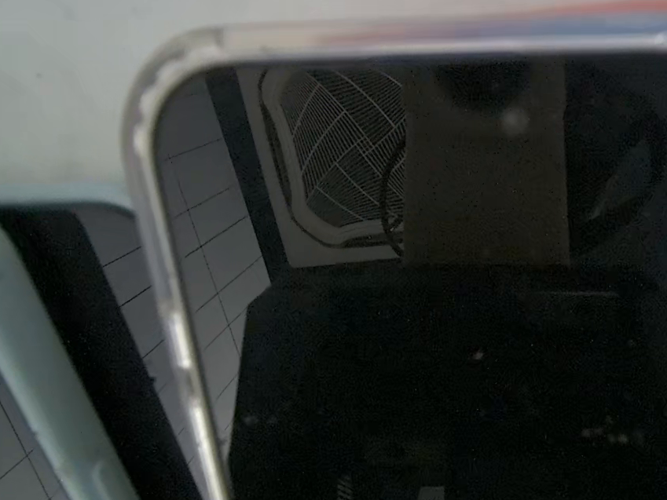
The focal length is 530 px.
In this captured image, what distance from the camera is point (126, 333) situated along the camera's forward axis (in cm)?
9.5

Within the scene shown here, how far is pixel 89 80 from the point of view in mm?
99

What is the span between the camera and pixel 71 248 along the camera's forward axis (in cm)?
9.4

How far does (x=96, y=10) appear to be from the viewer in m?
0.095

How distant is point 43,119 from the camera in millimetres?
102

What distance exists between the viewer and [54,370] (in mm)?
95

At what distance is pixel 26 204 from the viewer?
0.097 metres

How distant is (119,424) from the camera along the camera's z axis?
100mm

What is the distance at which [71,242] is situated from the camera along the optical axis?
3.69 inches
